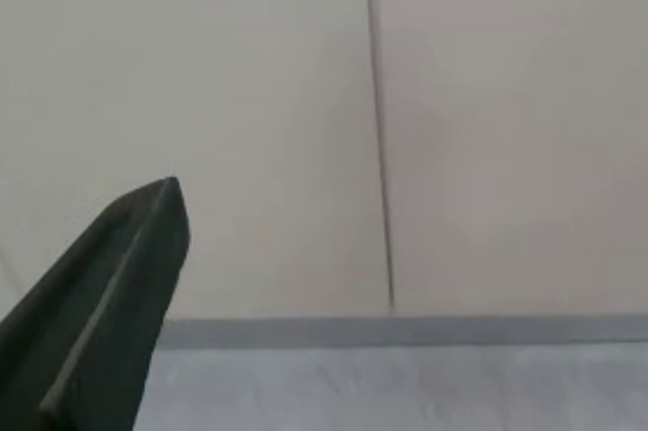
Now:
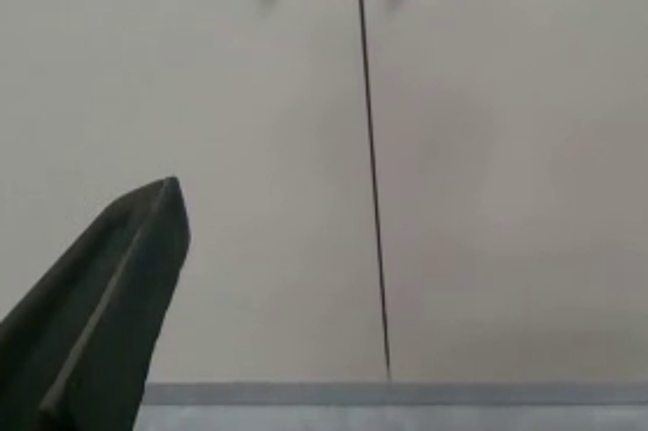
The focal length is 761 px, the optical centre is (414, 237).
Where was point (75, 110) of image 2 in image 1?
[116, 57]
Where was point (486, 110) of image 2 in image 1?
[477, 52]
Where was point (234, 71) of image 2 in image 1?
[257, 18]
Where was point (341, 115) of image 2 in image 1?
[350, 58]
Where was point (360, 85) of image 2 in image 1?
[367, 30]
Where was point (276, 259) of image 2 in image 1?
[291, 197]
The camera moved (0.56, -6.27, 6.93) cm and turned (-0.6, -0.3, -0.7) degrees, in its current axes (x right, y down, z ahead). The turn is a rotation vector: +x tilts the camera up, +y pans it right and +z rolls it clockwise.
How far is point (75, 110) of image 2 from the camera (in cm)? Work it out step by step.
Match in image 1: (116, 57)
Lens distortion: small
Without the rotation = (116, 57) rotated by (0.6, 0.3, 0.7) degrees = (122, 45)
Parallax in y = 45 - 110 = -65 px
Pixels from centre = 45 - 237 = -192 px
Depth = (focal length * move down - pixels from centre * move ahead) / parallax = (761 * (-6.27) - (-192) * 6.93) / (-65) = (-4771.47 - (-1330.56)) / (-65) = -3440.91 / (-65) = 52.9 cm
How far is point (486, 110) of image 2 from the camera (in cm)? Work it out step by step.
Match in image 1: (477, 52)
Lens distortion: small
Without the rotation = (477, 52) rotated by (0.6, 0.3, 0.7) degrees = (483, 44)
Parallax in y = 44 - 110 = -66 px
Pixels from centre = 44 - 237 = -193 px
Depth = (focal length * move down - pixels from centre * move ahead) / parallax = (761 * (-6.27) - (-193) * 6.93) / (-66) = (-4771.47 - (-1337.49)) / (-66) = -3433.98 / (-66) = 52.0 cm
